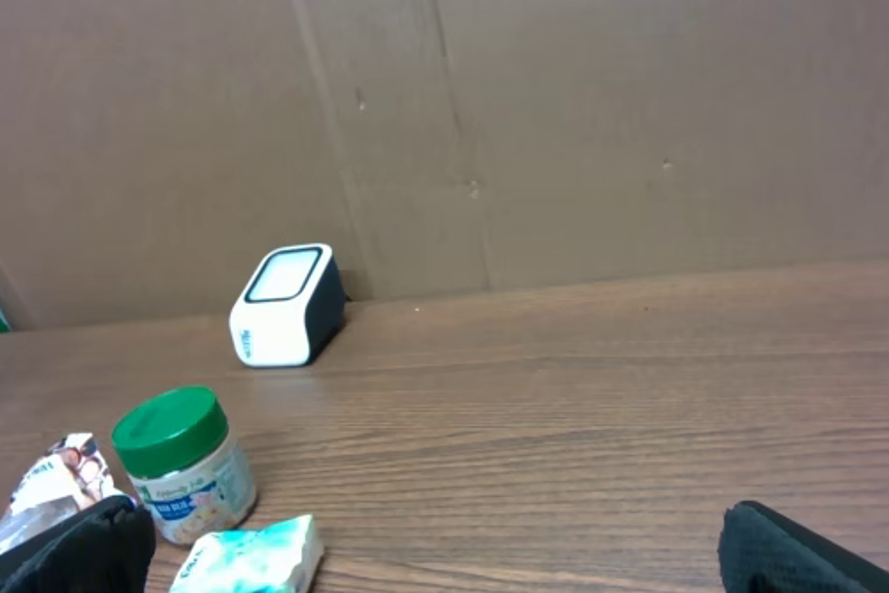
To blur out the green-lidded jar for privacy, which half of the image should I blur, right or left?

Left.

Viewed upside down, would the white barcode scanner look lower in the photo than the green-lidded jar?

Yes.

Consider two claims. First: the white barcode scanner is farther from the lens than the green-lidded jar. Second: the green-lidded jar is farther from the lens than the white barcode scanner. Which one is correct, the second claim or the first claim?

The first claim.

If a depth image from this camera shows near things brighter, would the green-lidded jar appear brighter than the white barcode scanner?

Yes.

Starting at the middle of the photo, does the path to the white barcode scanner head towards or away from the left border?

Towards.

